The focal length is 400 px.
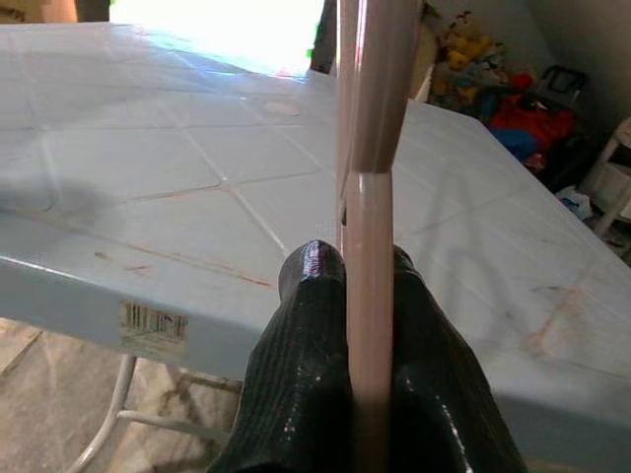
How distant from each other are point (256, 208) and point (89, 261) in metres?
0.107

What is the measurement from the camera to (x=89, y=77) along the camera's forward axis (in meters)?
0.410

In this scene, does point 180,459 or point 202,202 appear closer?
point 202,202

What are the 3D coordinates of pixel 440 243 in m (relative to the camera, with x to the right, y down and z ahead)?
(0.096, 0.007, 0.301)

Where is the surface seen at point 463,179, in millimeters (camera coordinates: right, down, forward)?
(174, -63, 461)

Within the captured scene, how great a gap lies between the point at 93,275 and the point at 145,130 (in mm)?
180

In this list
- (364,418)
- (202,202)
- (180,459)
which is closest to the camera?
(364,418)

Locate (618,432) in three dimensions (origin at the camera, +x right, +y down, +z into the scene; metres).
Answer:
(0.151, 0.098, 0.197)

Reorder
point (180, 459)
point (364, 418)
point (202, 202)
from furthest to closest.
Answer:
point (180, 459)
point (202, 202)
point (364, 418)

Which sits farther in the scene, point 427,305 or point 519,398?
point 519,398

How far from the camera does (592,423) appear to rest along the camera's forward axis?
0.644 ft

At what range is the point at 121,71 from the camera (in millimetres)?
459

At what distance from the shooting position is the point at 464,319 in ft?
0.746

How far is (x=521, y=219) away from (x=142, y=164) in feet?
1.187

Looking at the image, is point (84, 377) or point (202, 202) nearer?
point (202, 202)

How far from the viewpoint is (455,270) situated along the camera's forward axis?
0.273 metres

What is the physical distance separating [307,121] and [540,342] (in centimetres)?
35.1

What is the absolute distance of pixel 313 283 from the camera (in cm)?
6.9

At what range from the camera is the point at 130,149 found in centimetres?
28.1

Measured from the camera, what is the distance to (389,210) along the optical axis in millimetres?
62

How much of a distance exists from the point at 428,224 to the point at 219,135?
19.8 cm

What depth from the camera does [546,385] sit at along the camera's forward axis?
202mm
